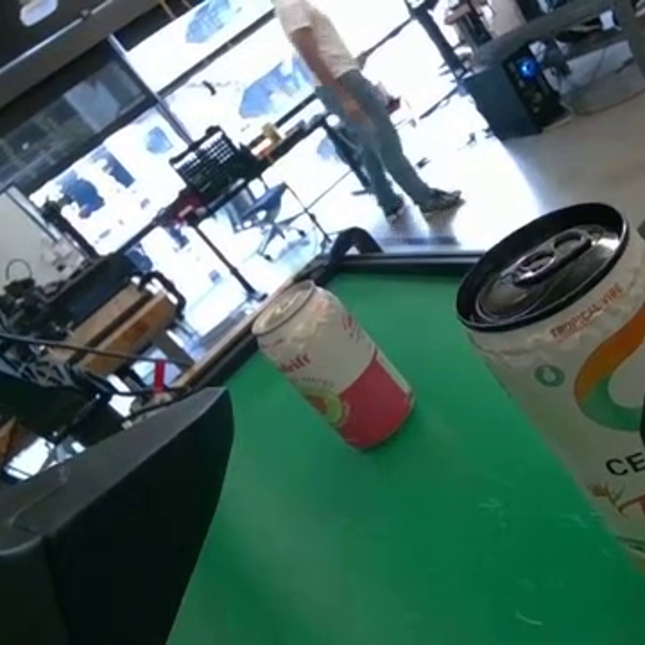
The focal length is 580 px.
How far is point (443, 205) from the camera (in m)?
3.25
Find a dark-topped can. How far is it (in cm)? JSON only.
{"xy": [597, 387], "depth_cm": 16.5}
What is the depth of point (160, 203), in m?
3.59
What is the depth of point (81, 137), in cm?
356.3
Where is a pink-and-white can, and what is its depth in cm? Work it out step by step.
Position in the image: (337, 368)
Edge pixels: (274, 295), (395, 434)
Span in pixels = sqrt((395 - 274)^2 + (434 - 295)^2) = 184 px
Actual span ≈ 13.7 cm
Depth = focal length * actual span / span in pixels = 580 * 13.7 / 184 = 43.2 cm
